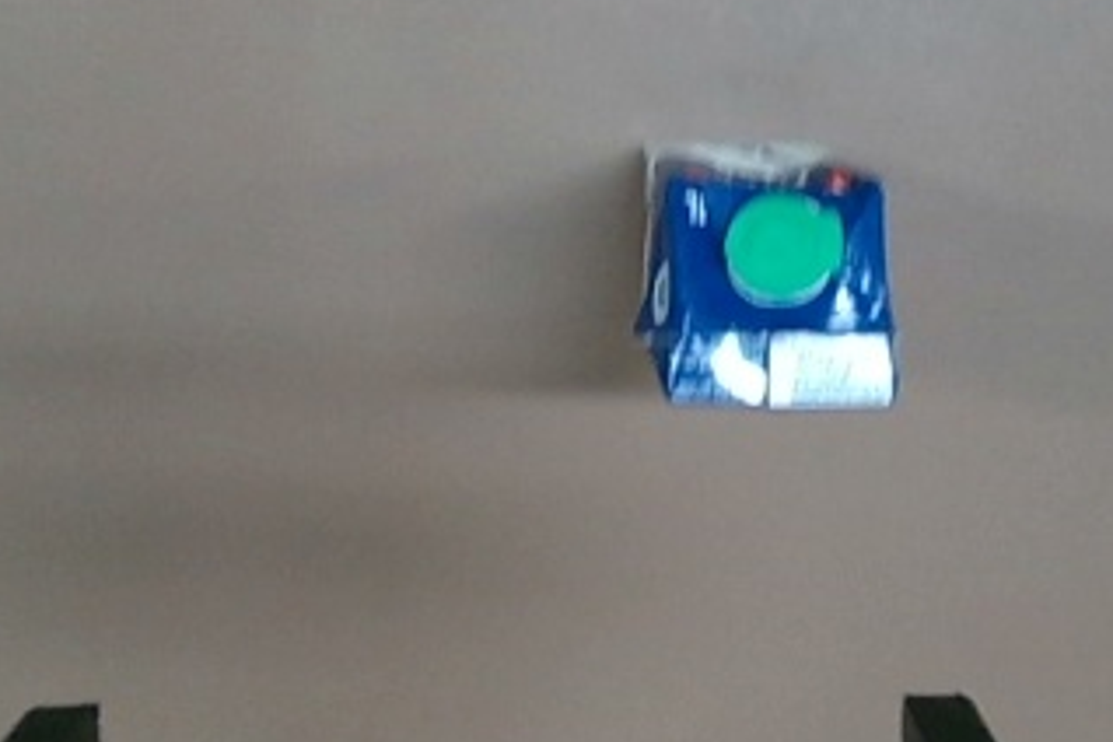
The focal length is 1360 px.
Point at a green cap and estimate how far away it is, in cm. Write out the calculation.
Location: (782, 243)
Edge pixels: (726, 250), (841, 250)
Apparent size = 841 - 726 = 115 px
Real size: about 3.5 cm
Depth = focal length * real size / apparent size = 1360 * 3.5 / 115 = 41.4 cm
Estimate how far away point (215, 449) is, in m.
0.621
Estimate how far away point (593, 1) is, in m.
0.609
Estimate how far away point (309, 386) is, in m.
0.619
